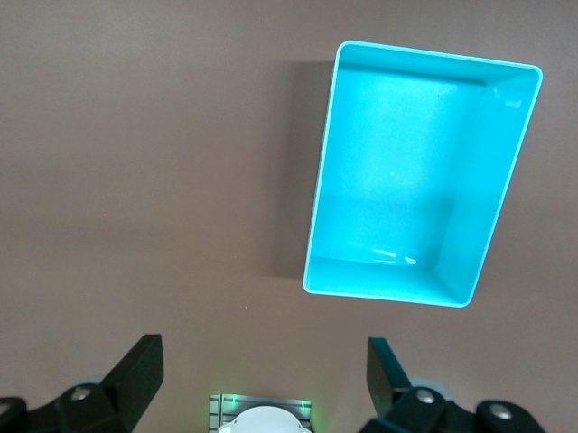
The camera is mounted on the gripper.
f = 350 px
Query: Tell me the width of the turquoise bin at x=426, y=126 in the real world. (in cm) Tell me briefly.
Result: Looks like 24.8 centimeters.
